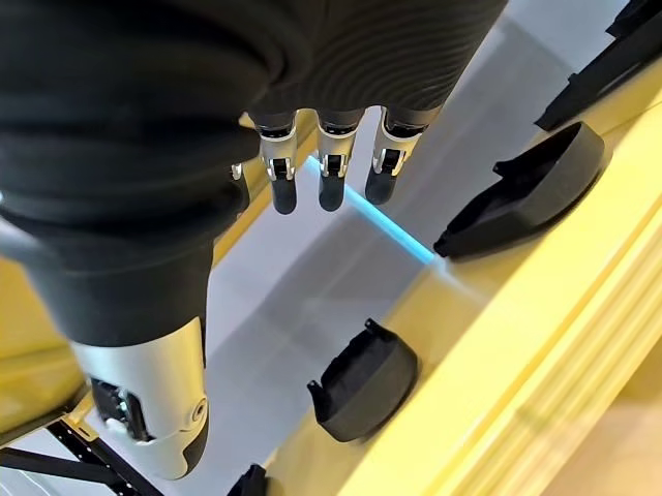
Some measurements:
In terms of distance from the camera, does the point at (530, 252) exceed the point at (199, 281)? True or false?
Answer:
True
In terms of distance from the camera, does the point at (341, 140) exceed the point at (457, 342)? True or false?
Answer:
False
In terms of distance from the camera, does the point at (381, 433) exceed the point at (122, 430)? True or false?
Answer:
True
Now find how far the point at (122, 430) is from the point at (199, 281). Give it in centimetres. Use a full sentence.
Answer:
The direct distance between the point at (199, 281) and the point at (122, 430) works out to 4 cm.
Less than 50 cm between the lens and the point at (573, 197)? True or false?
Answer:
True
I want to know how far the point at (457, 342) is from the point at (341, 140). Give it in centimetres. Use a full sentence.
Answer:
The distance separating the point at (457, 342) and the point at (341, 140) is roughly 21 cm.
I want to know how far the point at (381, 433) is from the point at (573, 197). Give it in centimetres. Use a full sentence.
Answer:
The distance from the point at (381, 433) to the point at (573, 197) is 26 cm.
